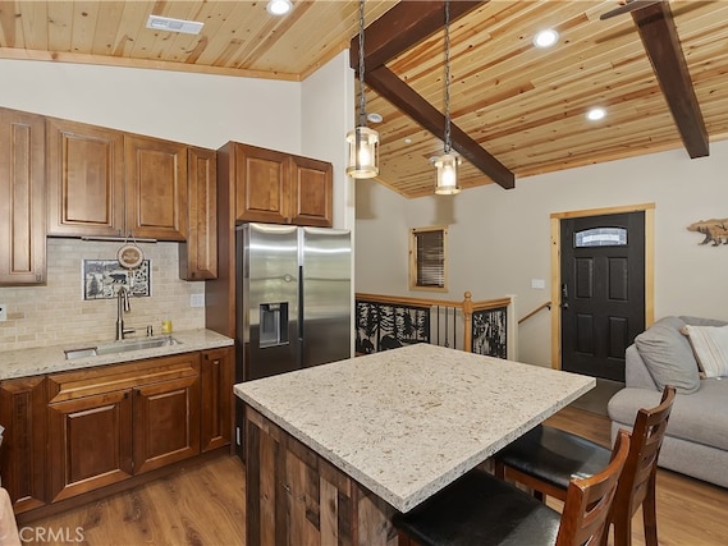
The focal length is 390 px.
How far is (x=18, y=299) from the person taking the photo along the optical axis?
250 centimetres

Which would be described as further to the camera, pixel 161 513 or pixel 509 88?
pixel 509 88

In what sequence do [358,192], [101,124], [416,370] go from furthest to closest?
[358,192] → [101,124] → [416,370]

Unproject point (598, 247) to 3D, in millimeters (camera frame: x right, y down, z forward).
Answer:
(2870, -314, 4799)

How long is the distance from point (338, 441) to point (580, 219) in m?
4.88

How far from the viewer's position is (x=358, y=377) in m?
1.72

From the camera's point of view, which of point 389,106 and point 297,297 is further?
point 389,106

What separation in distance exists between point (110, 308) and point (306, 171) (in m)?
1.82

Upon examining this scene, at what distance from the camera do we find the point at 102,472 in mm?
2338

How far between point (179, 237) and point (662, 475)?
380 cm

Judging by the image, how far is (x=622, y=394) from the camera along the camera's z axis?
3026 mm

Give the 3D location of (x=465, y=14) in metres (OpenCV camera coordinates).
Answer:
(0.68, -1.73, 2.61)

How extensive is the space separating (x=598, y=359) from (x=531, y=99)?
323 cm

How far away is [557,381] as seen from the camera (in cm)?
168

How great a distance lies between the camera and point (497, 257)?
5756 mm

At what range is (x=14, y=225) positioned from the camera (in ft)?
7.37

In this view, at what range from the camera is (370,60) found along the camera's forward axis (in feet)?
10.6

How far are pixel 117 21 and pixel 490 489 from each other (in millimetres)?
3216

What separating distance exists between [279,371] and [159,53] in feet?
8.35

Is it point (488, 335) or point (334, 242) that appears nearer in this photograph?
point (334, 242)

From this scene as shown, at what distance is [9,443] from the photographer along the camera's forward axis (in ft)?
6.72

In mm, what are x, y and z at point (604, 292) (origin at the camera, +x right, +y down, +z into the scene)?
(2934, 234, 4776)

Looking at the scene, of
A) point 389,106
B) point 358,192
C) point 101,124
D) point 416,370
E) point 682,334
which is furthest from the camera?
point 358,192
